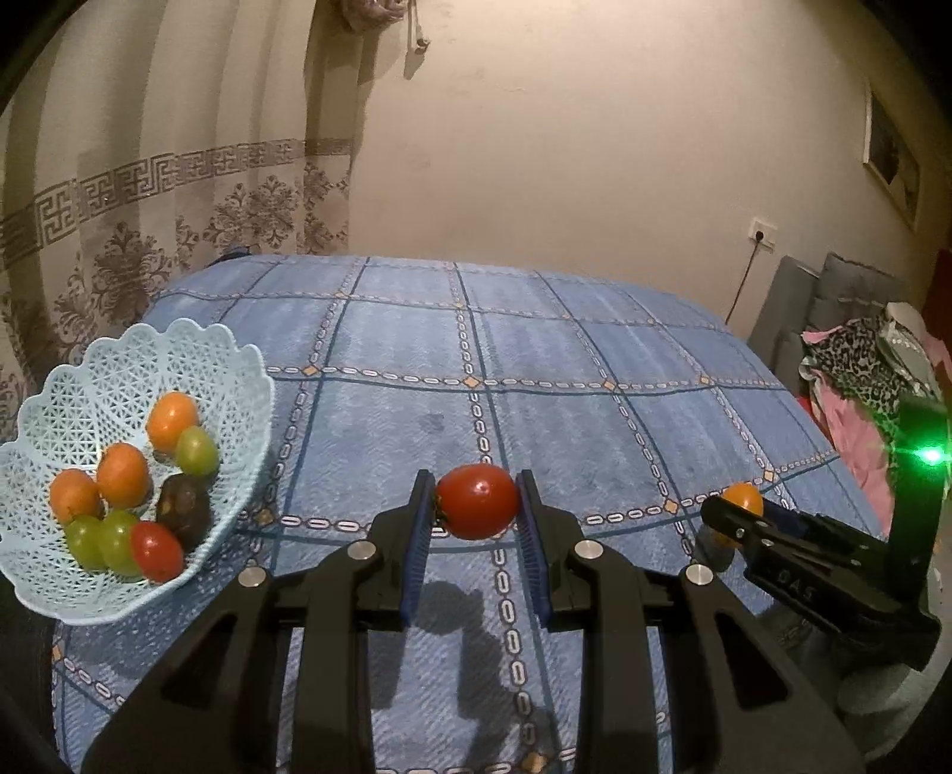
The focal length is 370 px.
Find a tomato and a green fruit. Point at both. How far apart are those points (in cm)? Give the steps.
Tomato: pixel (477, 498), depth ≈ 10.7 cm
Green fruit: pixel (196, 452), depth ≈ 16.0 cm
Gap in the image plane ≈ 15.5 cm
Depth gap = 16.0 - 10.7 = 5.3 cm
Distance = √(gap in the image plane² + depth gap²) = √(15.5² + 5.3²) = 16.4 cm
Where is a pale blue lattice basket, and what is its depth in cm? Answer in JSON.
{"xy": [206, 358], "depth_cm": 20.1}
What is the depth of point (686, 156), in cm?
88.9
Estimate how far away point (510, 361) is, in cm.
32.0
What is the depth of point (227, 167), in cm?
40.8
